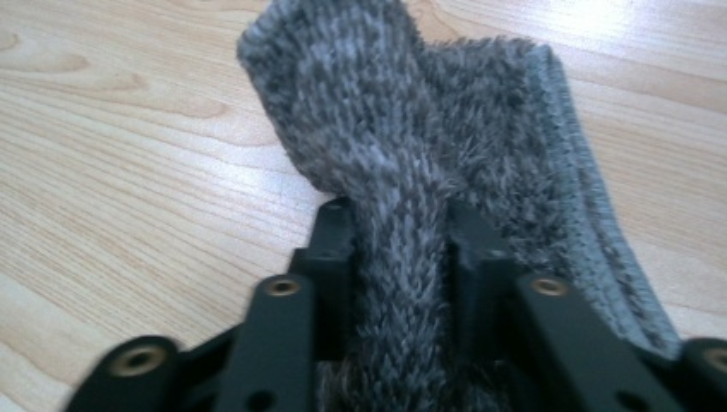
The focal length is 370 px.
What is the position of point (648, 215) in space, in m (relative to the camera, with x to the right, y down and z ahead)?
(0.089, 0.003, 0.115)

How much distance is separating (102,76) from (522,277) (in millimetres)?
198

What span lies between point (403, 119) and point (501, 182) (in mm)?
37

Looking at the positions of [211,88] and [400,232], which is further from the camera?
[211,88]

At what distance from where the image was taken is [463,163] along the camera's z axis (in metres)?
0.103

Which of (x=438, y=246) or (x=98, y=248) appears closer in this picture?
(x=438, y=246)

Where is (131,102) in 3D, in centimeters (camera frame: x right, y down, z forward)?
(-10.3, -4.6, 16.5)

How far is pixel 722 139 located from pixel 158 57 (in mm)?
223

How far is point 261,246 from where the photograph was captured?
0.430 ft

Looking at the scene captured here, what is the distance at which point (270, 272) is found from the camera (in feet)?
0.418

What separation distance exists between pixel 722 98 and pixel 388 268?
0.441 ft

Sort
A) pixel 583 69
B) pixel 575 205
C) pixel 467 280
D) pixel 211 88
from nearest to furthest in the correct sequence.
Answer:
pixel 467 280 < pixel 575 205 < pixel 583 69 < pixel 211 88

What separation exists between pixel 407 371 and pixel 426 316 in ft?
0.038

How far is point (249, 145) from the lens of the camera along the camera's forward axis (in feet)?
0.482

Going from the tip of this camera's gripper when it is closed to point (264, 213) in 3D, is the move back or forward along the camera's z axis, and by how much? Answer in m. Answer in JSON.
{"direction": "forward", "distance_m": 0.023}

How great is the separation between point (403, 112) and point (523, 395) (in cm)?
5.8

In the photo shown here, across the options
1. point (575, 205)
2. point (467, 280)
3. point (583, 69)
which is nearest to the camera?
point (467, 280)

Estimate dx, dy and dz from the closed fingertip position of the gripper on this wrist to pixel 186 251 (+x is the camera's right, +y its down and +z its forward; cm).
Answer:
(-7.3, 1.0, 2.2)

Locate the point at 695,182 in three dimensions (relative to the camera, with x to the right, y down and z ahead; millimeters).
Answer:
(105, -7, 117)

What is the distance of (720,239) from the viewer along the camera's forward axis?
110 mm

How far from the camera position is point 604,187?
0.108m

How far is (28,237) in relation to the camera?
0.147m

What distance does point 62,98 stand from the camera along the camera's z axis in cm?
17.2

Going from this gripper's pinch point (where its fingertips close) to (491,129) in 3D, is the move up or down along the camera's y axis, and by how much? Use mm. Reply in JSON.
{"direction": "up", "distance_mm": 28}

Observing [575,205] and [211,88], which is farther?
[211,88]

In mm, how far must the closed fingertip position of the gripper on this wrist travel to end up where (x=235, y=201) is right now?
63

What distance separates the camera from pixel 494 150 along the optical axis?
10.4cm
